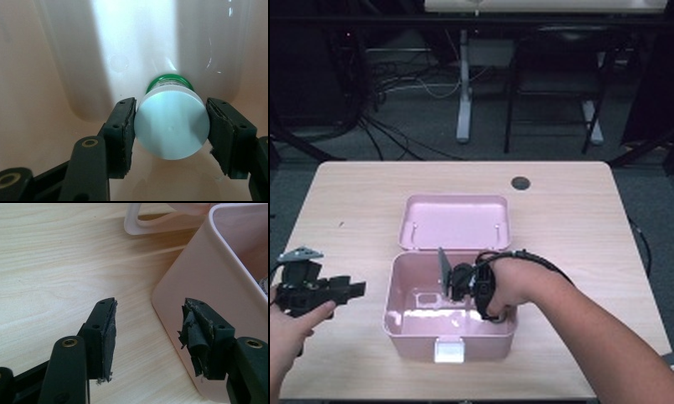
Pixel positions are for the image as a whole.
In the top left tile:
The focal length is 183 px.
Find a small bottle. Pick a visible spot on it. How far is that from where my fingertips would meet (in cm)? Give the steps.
Where the fingertips would meet: pixel (169, 111), depth ≈ 11.2 cm
Small bottle: pixel (172, 125), depth ≈ 8.7 cm
Forward = object depth − fingertip depth = 8.7 − 11.2 = -2.5 cm
Right of the fingertips ≈ 0.0 cm
Down from the fingertips ≈ 0.6 cm
Straight-line distance = √(forward² + right² + down²) = √((-2.5)² + 0.0² + 0.6²) = 2.6 cm
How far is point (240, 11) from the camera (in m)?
0.125
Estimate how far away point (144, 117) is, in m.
0.087
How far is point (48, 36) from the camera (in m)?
0.128
